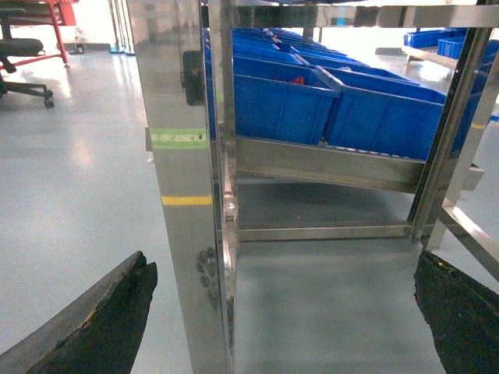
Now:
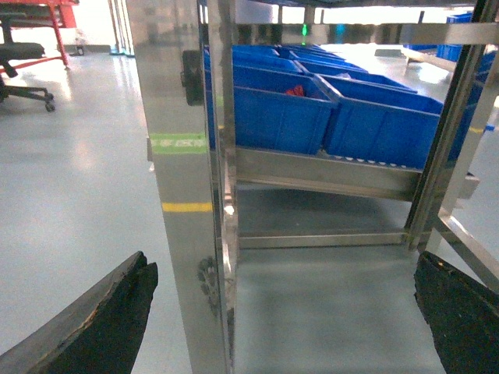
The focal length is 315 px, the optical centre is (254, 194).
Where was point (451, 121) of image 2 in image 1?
[454, 110]
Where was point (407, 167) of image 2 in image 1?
[410, 158]
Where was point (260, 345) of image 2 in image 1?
[261, 338]
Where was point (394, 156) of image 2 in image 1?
[396, 147]
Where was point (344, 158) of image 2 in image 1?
[346, 149]
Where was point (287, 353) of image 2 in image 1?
[288, 345]
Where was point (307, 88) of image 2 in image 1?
[308, 79]
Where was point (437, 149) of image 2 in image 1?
[441, 138]
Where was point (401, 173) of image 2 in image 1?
[404, 163]
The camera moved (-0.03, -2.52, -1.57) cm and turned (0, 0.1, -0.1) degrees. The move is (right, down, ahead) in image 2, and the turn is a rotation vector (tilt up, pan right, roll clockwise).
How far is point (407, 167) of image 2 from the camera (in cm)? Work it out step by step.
Match in image 1: (410, 158)
Lens distortion: small
Corrected for the turn = (410, 158) rotated by (0, -0.1, 0.1) degrees = (409, 158)
Disparity in y = 158 − 167 = -9 px, too small to triangulate
Depth ≈ 95.3 cm
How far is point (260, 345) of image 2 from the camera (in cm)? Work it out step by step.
Match in image 1: (261, 338)
Lens distortion: small
Corrected for the turn = (261, 338) rotated by (0, -0.1, 0.1) degrees = (260, 338)
Disparity in y = 338 − 345 = -7 px, too small to triangulate
Depth ≈ 72.3 cm
